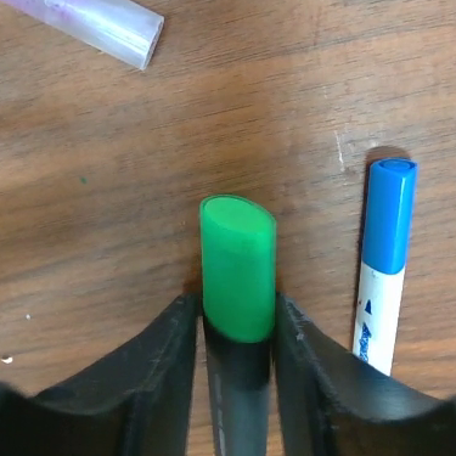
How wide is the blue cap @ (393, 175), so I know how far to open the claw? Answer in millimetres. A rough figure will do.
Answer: Roughly 12 millimeters.
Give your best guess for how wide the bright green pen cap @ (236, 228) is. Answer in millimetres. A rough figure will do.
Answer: Roughly 20 millimeters.
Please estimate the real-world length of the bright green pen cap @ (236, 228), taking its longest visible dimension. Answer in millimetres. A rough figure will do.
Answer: Roughly 40 millimeters.
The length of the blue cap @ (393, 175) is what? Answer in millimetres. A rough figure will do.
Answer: Roughly 31 millimeters.
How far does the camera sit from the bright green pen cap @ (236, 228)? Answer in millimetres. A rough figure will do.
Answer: Roughly 122 millimeters.
